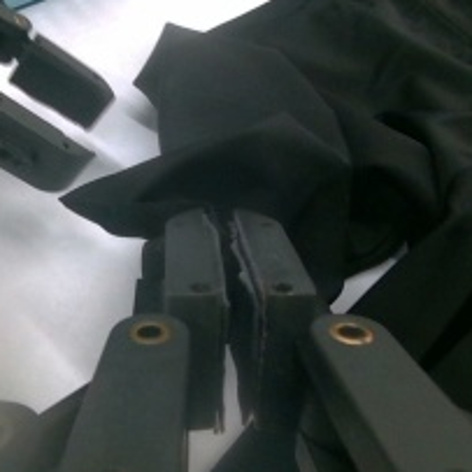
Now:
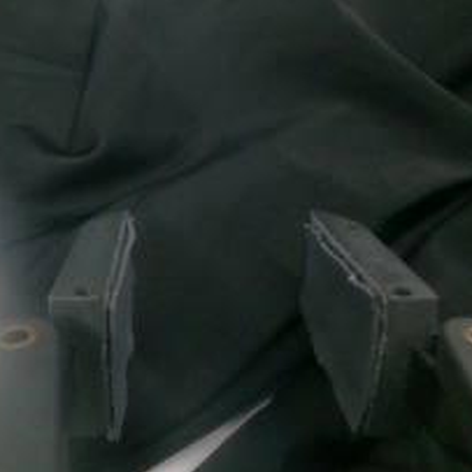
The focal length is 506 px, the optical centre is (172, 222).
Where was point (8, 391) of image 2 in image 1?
on the gripper
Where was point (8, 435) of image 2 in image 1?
on the gripper
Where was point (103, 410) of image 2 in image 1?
on the gripper
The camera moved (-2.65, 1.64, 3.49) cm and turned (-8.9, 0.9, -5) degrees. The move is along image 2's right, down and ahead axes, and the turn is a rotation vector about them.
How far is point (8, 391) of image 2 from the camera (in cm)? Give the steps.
Same point in image 1: it moves with the camera, so can't triangulate
Depth ~ 5.8 cm
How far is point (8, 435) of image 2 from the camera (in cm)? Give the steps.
Same point in image 1: it moves with the camera, so can't triangulate
Depth ~ 5.2 cm
